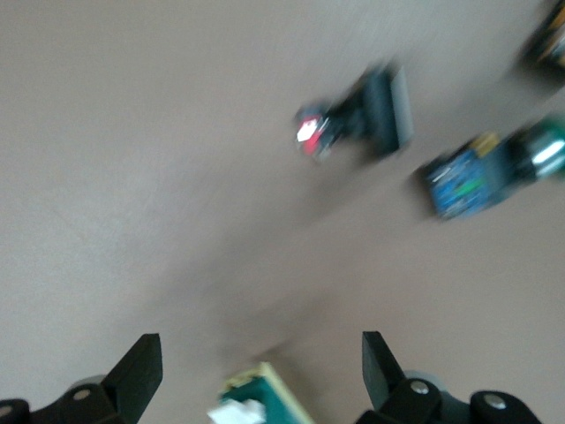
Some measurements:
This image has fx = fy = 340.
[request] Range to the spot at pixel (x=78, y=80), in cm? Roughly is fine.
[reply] 23
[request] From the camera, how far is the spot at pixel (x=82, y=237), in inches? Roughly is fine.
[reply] 10
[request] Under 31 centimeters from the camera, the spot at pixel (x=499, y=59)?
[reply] yes
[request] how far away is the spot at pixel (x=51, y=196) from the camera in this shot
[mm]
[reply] 252
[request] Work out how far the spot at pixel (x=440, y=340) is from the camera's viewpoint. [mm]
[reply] 265
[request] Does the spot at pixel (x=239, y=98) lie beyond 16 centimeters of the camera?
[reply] yes
